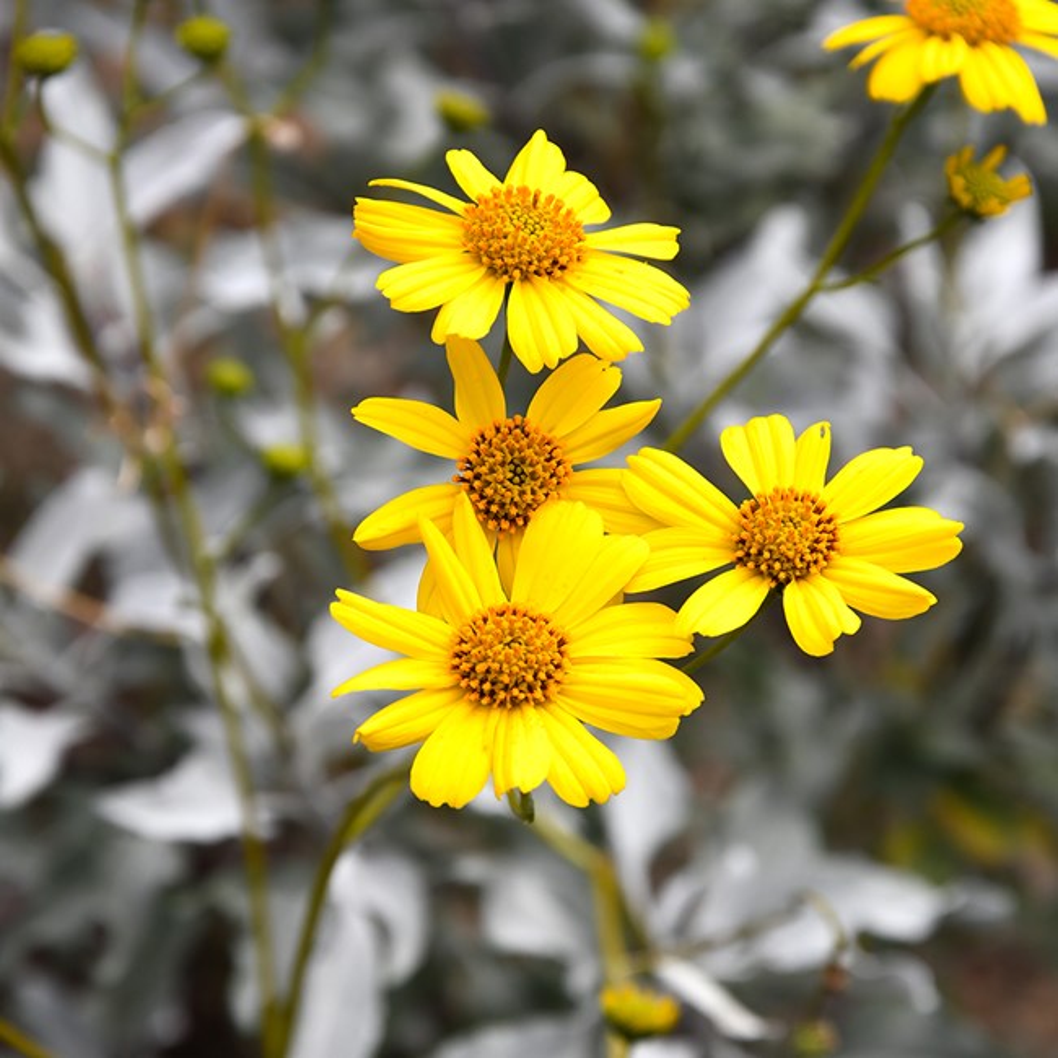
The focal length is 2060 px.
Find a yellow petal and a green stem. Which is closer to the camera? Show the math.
Yellow petal: pixel (629, 633), depth ~ 20.0 cm
Green stem: pixel (813, 282), depth ~ 22.3 cm
Comparison: 20.0 < 22.3
Closer: yellow petal
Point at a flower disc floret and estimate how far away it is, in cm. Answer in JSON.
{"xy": [523, 233], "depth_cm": 20.9}
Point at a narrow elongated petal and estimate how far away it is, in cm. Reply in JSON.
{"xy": [902, 539], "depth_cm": 20.6}
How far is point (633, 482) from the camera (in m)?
0.20
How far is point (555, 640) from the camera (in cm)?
20.3
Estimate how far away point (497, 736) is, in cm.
19.7
